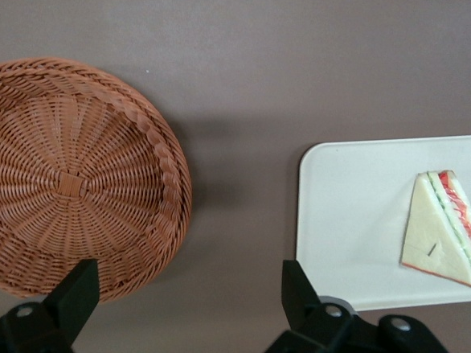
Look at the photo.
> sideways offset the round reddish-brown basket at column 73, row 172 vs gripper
6.3in left
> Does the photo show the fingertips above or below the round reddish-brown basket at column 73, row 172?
below
